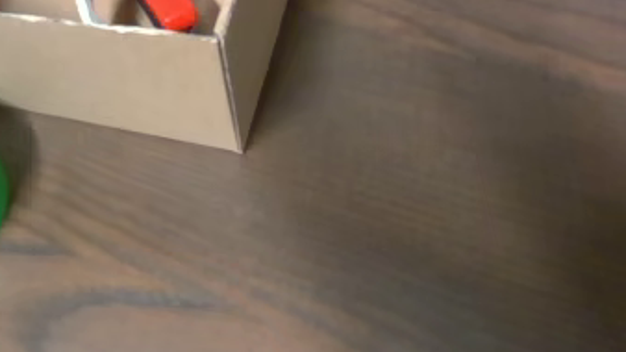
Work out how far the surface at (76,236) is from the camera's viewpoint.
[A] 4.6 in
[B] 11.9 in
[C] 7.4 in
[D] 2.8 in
[B] 11.9 in
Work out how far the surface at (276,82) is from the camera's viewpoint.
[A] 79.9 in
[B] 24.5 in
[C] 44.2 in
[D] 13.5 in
[D] 13.5 in
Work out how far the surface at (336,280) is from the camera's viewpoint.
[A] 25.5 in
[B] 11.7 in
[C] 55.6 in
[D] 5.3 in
[B] 11.7 in
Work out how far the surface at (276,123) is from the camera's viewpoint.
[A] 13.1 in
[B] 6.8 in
[A] 13.1 in
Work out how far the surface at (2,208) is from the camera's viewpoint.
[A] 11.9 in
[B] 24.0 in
[A] 11.9 in
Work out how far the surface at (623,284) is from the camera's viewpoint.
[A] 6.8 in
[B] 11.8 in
[B] 11.8 in
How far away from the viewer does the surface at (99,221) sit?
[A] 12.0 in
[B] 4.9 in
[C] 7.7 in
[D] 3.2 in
[A] 12.0 in
